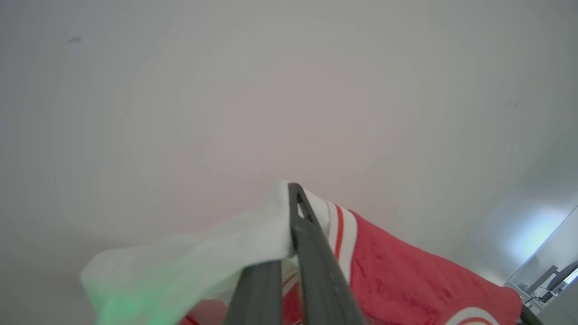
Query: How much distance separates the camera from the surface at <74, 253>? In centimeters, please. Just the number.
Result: 22.3
